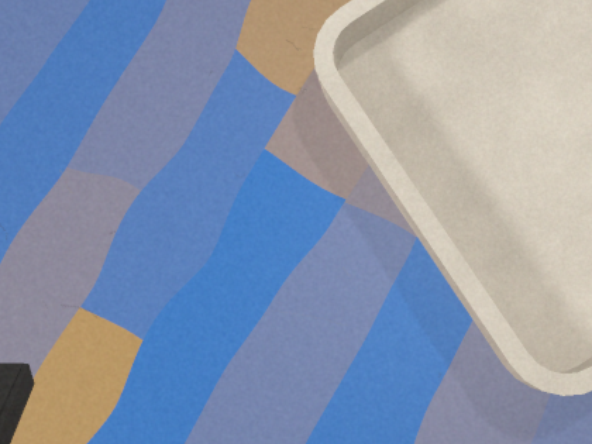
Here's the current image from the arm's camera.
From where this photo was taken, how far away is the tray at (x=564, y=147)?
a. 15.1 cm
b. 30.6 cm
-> b. 30.6 cm
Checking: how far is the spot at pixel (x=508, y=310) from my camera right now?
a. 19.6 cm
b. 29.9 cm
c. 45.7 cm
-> b. 29.9 cm
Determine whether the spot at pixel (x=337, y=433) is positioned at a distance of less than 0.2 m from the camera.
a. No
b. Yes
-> a. No
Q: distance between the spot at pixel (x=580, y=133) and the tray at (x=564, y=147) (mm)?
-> 8 mm
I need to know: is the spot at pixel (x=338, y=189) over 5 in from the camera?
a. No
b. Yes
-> b. Yes
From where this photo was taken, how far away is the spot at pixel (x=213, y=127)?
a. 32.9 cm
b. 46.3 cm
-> a. 32.9 cm
